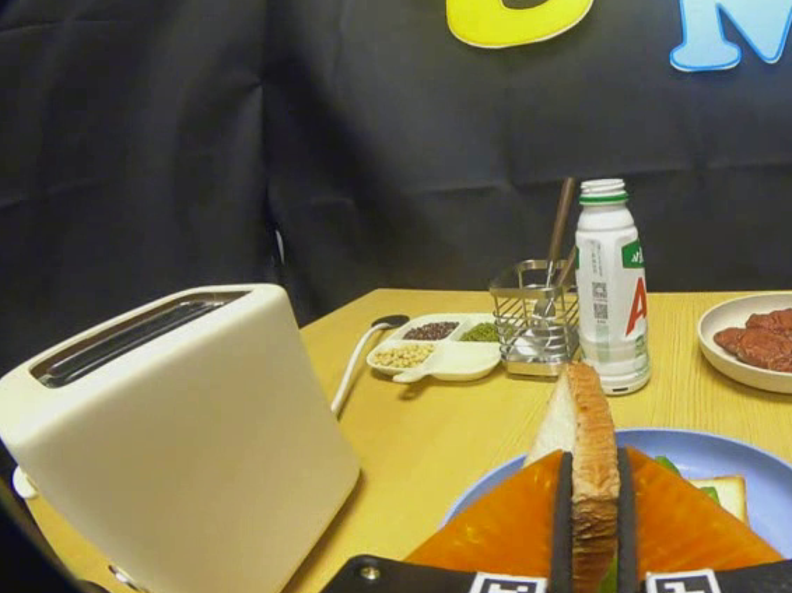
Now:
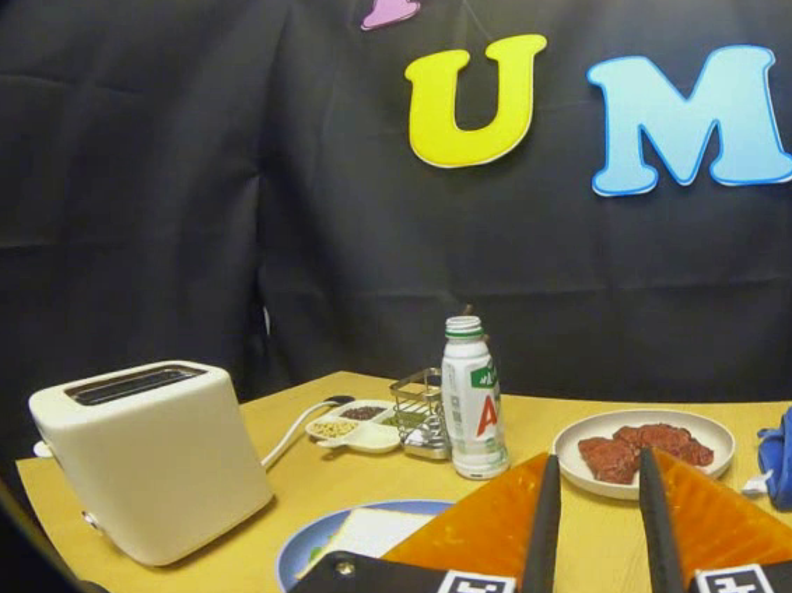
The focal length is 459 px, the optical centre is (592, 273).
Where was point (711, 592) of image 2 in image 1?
on the gripper
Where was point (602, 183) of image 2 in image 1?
[681, 59]
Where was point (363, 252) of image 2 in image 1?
[398, 150]
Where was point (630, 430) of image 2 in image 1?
[761, 317]
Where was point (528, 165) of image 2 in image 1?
[592, 43]
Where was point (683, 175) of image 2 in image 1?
[768, 53]
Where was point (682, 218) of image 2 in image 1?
[767, 97]
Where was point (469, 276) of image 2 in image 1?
[530, 162]
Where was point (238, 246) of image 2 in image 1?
[244, 165]
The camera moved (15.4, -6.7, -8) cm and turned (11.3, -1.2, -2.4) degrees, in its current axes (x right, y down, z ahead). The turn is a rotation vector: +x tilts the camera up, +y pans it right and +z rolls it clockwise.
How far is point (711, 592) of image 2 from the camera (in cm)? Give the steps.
Same point in image 1: it moves with the camera, so can't triangulate
Depth by eye ≈ 6.0 cm
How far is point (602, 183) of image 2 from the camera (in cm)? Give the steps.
Same point in image 1: (681, 59)
Lens distortion: too large to triangulate
Depth by eye ≈ 79.5 cm
